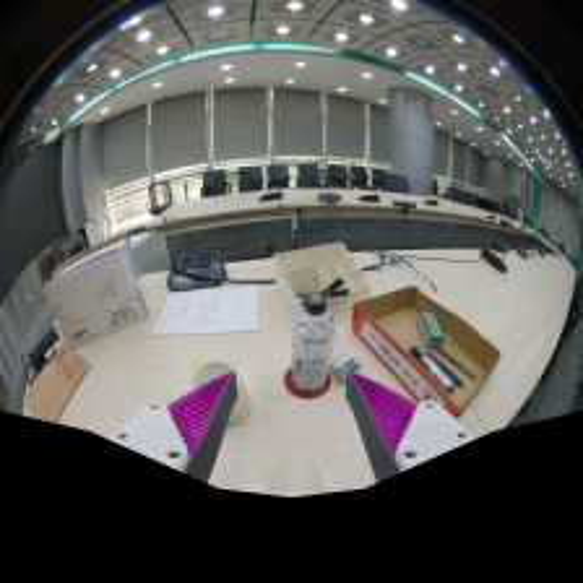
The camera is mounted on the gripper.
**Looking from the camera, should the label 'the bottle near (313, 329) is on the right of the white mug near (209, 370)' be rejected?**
no

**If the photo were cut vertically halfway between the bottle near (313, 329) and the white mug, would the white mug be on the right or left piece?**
left

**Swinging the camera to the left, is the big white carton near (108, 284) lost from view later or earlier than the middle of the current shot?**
later

